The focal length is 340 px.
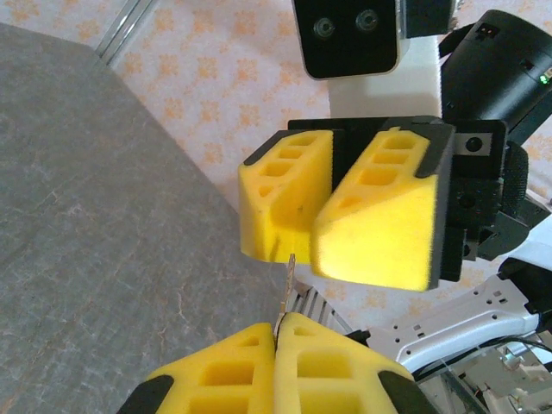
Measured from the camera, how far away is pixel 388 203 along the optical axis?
0.086 metres

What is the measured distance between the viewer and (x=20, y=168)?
0.409 metres

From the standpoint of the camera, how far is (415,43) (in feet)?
0.438

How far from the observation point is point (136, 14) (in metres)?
0.736

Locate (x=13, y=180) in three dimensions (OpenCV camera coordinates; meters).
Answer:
(-0.301, -0.032, 0.391)

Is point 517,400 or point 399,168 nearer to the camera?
point 399,168

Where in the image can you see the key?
[289,285]

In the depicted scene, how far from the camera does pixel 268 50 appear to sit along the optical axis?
0.698 metres

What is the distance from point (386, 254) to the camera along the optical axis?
0.089m

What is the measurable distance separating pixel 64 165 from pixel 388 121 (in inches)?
18.46

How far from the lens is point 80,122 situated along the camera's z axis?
0.554 m

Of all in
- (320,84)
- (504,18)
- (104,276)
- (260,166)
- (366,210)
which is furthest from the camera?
(320,84)

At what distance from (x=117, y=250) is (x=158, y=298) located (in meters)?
0.082

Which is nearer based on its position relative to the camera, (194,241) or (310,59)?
(310,59)

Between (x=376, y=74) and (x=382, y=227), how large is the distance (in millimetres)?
87

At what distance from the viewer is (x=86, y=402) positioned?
0.988ft

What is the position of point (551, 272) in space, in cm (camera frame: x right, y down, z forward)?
(32.7, 7.6, 39.3)

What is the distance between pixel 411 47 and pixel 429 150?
5.6 cm
